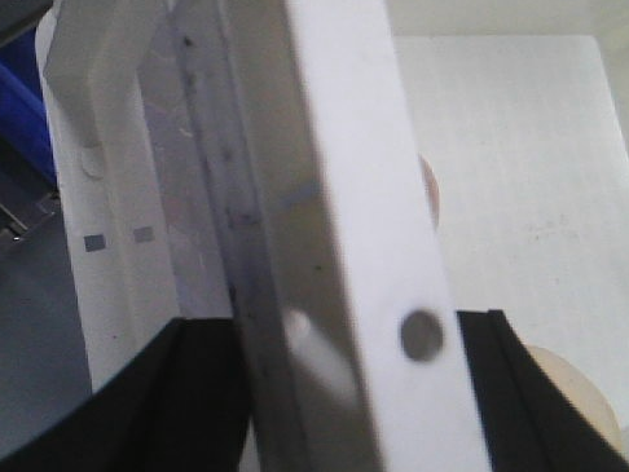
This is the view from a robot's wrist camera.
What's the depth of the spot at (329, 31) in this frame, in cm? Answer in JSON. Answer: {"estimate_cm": 7.3}
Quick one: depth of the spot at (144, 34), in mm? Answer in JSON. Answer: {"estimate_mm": 204}
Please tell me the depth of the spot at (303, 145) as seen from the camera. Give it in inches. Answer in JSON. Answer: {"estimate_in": 2.9}
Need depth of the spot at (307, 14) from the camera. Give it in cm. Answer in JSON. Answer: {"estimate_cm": 7.2}
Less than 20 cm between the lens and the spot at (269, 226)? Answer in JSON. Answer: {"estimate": true}
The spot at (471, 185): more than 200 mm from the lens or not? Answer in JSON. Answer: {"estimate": true}
